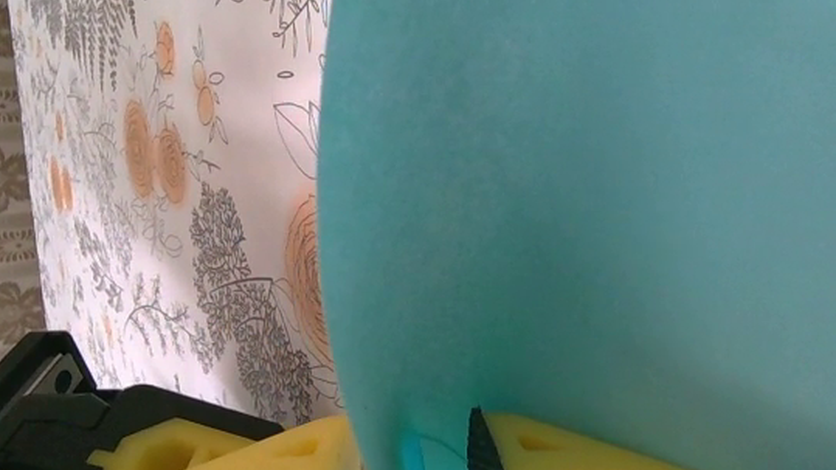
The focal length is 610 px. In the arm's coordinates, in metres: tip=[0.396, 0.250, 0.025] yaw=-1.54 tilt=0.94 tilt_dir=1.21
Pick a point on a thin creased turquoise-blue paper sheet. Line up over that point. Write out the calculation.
Thin creased turquoise-blue paper sheet: at (613, 171)
Where the gripper would land: (420, 441)
Offset right in the picture: about 0.028 m
Offset up in the picture: about 0.042 m
Picture right, in the arm's axes = (cos(yaw), sin(yaw)) = (cos(-1.54), sin(-1.54)) = (0.031, -1.000)
Picture up, in the arm's axes = (-sin(yaw), cos(yaw)) = (1.000, 0.031)
Move = offset right * picture right + offset up * picture up = 0.028 * (0.031, -1.000) + 0.042 * (1.000, 0.031) = (0.043, -0.027) m
New position = tip + move = (0.396, 0.250) + (0.043, -0.027) = (0.439, 0.223) m
Length of the move = sqrt(0.043^2 + (-0.027)^2) = 0.051 m
Already lined up (within 0.02 m)? 0.051 >= 0.02, so no
